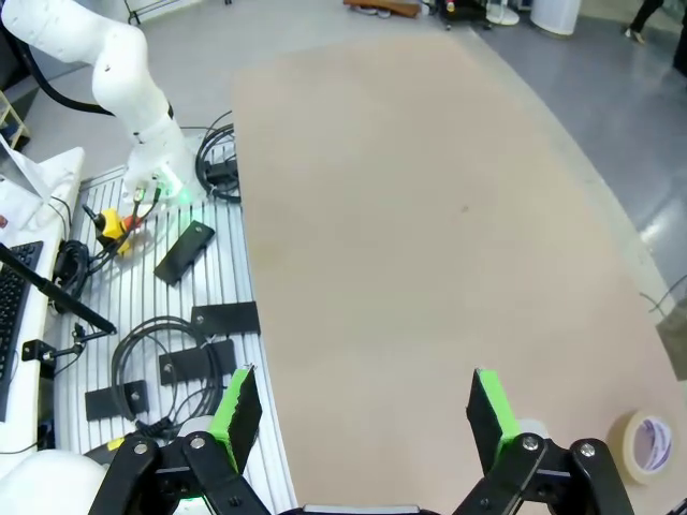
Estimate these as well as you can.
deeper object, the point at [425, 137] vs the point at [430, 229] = the point at [425, 137]
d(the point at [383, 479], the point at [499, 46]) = 2.775 meters
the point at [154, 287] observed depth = 0.747 meters
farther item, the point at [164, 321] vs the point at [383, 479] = the point at [164, 321]
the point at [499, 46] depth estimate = 2.276 meters
